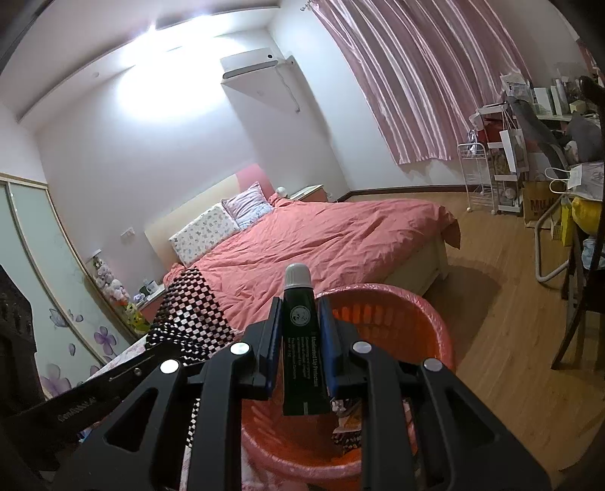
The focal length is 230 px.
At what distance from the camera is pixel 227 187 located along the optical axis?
2.339 m

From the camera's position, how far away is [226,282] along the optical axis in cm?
127.1

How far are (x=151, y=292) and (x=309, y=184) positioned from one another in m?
2.236

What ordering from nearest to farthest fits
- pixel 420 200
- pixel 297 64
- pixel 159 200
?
pixel 420 200, pixel 159 200, pixel 297 64

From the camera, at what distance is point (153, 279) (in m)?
2.102

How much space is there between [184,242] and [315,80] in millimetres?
2496

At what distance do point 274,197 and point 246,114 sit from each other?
3.621ft

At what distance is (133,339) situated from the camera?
6.302ft

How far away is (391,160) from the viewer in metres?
2.378

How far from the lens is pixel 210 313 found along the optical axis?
0.518ft

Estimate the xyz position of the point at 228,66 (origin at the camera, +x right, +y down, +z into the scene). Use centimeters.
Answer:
(-85.6, -210.6, 202.6)

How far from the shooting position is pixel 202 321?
15.3cm

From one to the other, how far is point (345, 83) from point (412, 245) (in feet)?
7.525

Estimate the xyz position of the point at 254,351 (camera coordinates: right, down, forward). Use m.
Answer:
(-0.017, 0.038, 0.079)

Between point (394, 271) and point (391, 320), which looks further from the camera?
point (394, 271)

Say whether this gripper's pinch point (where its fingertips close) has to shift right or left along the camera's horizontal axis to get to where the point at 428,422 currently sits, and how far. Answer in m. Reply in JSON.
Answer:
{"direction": "right", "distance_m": 0.035}

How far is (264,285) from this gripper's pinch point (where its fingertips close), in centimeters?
92.9

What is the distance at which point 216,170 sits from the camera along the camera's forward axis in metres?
2.333

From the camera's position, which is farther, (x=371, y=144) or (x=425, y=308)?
(x=371, y=144)

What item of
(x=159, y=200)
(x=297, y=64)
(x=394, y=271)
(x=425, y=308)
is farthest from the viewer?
(x=297, y=64)

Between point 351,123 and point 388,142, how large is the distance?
59.3 centimetres

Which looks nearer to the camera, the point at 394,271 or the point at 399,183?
the point at 394,271

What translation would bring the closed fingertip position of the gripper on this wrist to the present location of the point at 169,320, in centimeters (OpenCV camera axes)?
(-9.5, 1.6, 1.2)

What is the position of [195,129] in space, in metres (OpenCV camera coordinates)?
(-1.175, -1.289, 2.144)

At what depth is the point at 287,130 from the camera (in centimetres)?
267.2

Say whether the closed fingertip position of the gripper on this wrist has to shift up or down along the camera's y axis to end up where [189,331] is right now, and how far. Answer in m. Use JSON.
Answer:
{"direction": "down", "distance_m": 0.024}

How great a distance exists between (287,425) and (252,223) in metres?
2.061
